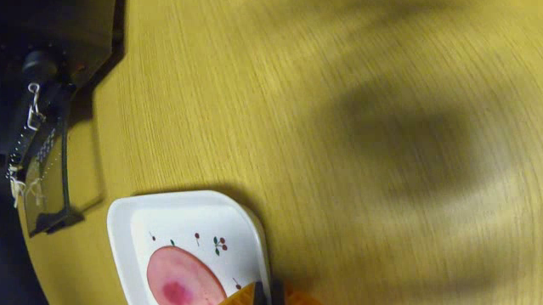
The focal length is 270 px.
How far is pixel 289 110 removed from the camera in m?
0.155

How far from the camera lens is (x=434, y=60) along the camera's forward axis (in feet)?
0.394

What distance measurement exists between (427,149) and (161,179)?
7.09 inches

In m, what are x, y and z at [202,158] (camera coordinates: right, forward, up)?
(-0.046, 0.181, -0.004)

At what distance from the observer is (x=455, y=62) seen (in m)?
0.115

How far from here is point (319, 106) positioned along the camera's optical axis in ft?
0.485

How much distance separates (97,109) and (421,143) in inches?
11.66

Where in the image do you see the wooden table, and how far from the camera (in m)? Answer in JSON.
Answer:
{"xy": [402, 110], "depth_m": 0.128}

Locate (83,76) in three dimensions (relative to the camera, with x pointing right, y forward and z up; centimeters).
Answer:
(-21.0, 24.2, 10.2)

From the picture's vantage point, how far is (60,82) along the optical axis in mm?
227

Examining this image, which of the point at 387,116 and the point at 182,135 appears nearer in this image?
the point at 387,116

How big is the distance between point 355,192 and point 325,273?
5.8 centimetres

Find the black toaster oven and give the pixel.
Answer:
[19, 76]

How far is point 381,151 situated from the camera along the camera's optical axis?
13.3 cm

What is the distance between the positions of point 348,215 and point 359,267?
0.116 feet

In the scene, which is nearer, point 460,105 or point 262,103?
point 460,105

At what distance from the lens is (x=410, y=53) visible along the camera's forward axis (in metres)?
0.126

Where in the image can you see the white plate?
(176, 219)

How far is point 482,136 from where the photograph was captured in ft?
0.359
